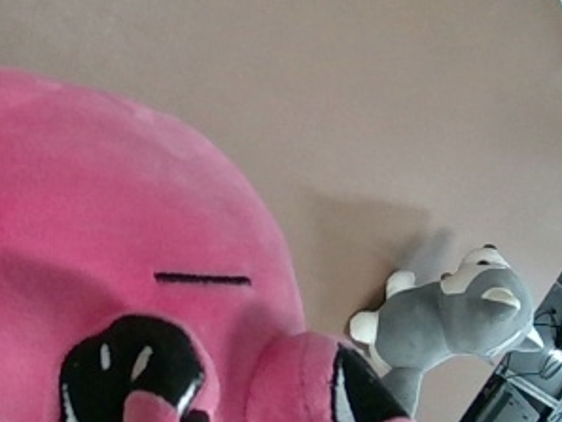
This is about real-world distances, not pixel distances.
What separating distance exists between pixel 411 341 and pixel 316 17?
404 millimetres

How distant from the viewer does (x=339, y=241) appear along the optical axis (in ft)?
2.781

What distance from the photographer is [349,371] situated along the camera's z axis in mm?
184

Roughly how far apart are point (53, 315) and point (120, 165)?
4.8 cm

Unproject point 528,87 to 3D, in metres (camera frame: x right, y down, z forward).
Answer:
(0.314, -0.158, 0.971)

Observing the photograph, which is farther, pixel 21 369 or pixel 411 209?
pixel 411 209

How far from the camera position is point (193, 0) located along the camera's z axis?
1.970 ft

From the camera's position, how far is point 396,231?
91.2 centimetres

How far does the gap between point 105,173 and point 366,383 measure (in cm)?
9.1

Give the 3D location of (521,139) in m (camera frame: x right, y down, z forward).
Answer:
(0.316, -0.096, 1.009)

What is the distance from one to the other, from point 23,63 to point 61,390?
0.424 m

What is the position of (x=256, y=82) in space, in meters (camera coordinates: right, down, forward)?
(-0.024, -0.119, 0.678)

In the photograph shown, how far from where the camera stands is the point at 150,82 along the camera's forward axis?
0.603 metres

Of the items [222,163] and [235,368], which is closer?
[235,368]

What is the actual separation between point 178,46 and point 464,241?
0.557m

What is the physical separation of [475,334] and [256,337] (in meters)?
0.709

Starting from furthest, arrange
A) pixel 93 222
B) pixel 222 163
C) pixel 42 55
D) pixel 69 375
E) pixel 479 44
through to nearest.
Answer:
pixel 479 44, pixel 42 55, pixel 222 163, pixel 93 222, pixel 69 375

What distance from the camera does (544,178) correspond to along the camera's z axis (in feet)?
3.565

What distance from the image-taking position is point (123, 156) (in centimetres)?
21.0

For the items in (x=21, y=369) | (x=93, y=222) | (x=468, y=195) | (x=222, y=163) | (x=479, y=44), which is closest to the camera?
(x=21, y=369)

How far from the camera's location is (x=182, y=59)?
61.4 cm

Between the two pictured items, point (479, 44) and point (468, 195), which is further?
point (468, 195)

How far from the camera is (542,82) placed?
0.988 m
